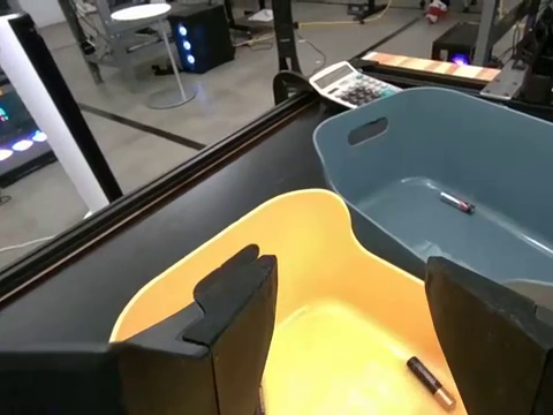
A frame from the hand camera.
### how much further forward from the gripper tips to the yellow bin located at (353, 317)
0.199 metres

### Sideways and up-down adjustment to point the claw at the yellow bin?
Right: 0.023 metres / down: 0.157 metres

